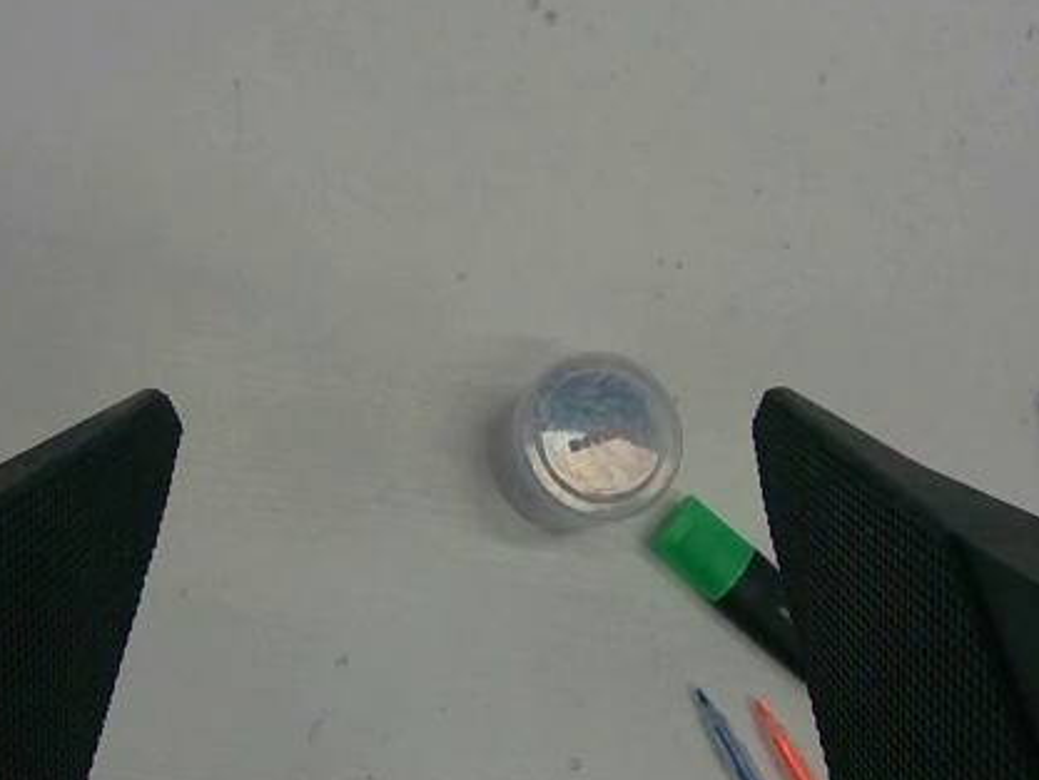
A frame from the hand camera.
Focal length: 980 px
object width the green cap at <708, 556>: 3.3 centimetres.
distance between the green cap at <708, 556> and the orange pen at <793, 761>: 8.2 centimetres.
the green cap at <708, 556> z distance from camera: 36.6 centimetres.
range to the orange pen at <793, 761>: 36.0 centimetres.
